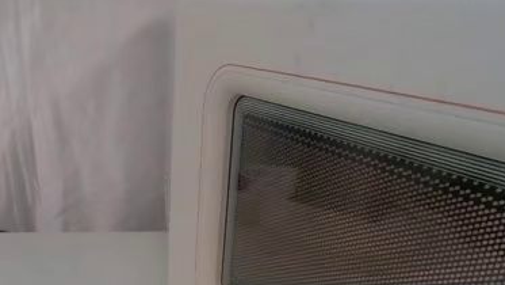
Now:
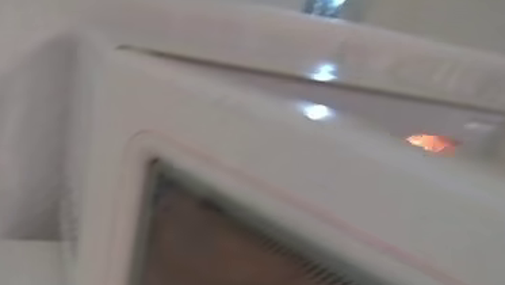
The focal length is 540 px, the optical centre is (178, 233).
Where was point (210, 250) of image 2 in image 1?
[306, 187]
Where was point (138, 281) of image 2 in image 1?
[232, 240]
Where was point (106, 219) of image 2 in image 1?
[195, 177]
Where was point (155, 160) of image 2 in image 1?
[239, 98]
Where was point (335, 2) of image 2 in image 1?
out of view
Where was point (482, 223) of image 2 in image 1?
out of view
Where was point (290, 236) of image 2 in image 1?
[399, 145]
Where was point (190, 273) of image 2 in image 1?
[285, 219]
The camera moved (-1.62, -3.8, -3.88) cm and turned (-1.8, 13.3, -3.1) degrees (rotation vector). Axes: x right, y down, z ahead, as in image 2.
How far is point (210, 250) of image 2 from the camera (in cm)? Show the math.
In image 1: (306, 187)
Lens distortion: small
Corrected for the turn = (306, 187) rotated by (1.8, -13.3, 3.1) degrees = (181, 175)
Parallax in y = 175 − 250 = -75 px
Pixels from centre = 175 − 233 = -58 px
Depth = (focal length × move down − pixels from centre × move ahead) / parallax = (540 × (-3.8) − (-58) × (-3.88)) / (-75) = (-2052 − 225.04) / (-75) = -2277.04 / (-75) = 30.4 cm
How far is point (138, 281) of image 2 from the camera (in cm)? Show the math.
In image 1: (232, 240)
Lens distortion: small
Corrected for the turn = (232, 240) rotated by (1.8, -13.3, 3.1) degrees = (106, 222)
Parallax in y = 222 − 281 = -59 px
Pixels from centre = 222 − 233 = -11 px
Depth = (focal length × move down − pixels from centre × move ahead) / parallax = (540 × (-3.8) − (-11) × (-3.88)) / (-59) = (-2052 − 42.68) / (-59) = -2094.68 / (-59) = 35.5 cm
